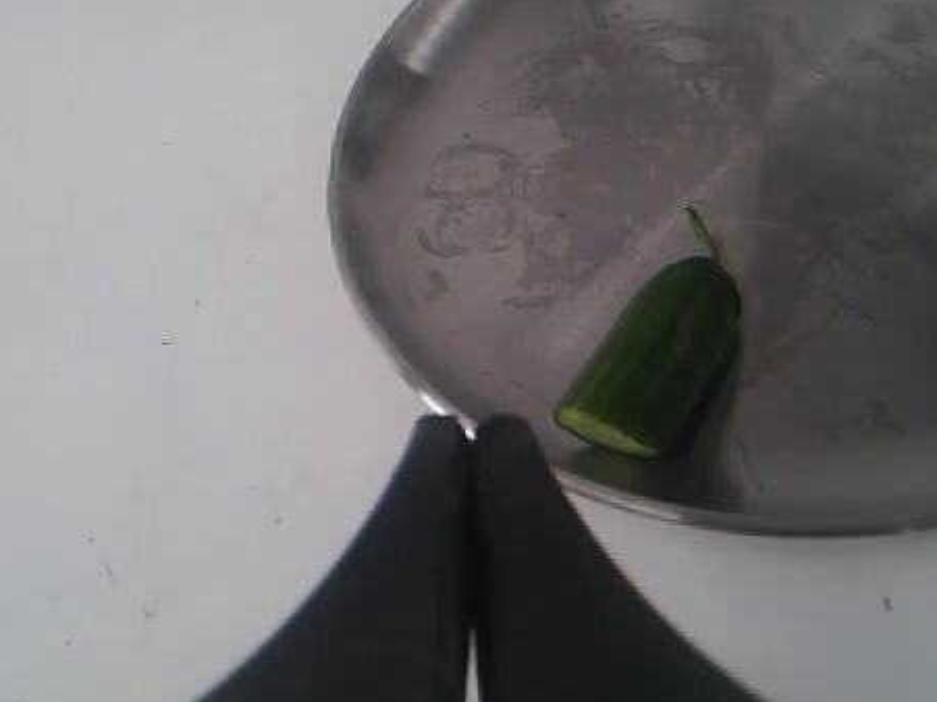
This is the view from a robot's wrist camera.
Q1. To center the plate at (x=846, y=44) on the gripper's axis, what sideways and vertical motion is required? Use a full sentence.
A1. Lining the jaws up with the plate at (x=846, y=44) requires a translation of 0.112 meters right and 0.014 meters up.

Q2. How far to the left or right of where the gripper is pointing is the green vegetable at (x=634, y=397)? Use a full sentence.
A2. The horizontal offset in the image from the tool tip to the green vegetable at (x=634, y=397) is 0.033 meters right.

Q3. how far do the fingers have to go forward to get to the green vegetable at (x=634, y=397)
Use a full sentence.
A3. The along-axis distance from the fingertips to the green vegetable at (x=634, y=397) works out to 0.075 meters.

Q4. how far forward must the claw go to be level with the plate at (x=846, y=44)
Use a full sentence.
A4. Along where the gripper points, the separation between its tips and the plate at (x=846, y=44) is 0.198 meters.

